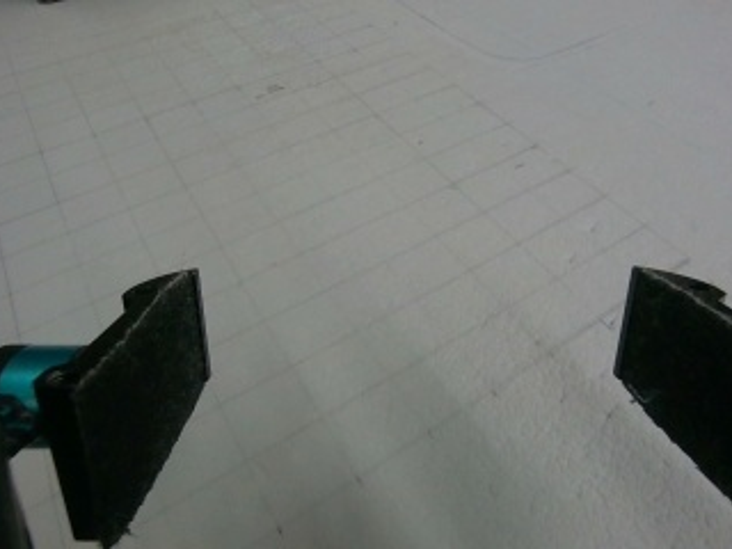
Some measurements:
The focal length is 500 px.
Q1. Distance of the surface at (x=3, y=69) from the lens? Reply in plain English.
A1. Roughly 264 millimeters from the viewpoint.

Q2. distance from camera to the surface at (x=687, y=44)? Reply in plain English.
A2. It's 279 millimeters away.

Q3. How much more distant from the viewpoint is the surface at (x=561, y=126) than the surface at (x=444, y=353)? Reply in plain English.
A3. Looks like 73 millimeters.

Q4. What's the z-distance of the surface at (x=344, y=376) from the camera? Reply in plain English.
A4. 152 millimeters.

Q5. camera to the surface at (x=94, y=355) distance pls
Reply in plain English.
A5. Around 68 millimeters.

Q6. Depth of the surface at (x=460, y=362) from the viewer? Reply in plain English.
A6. That's 155 millimeters.

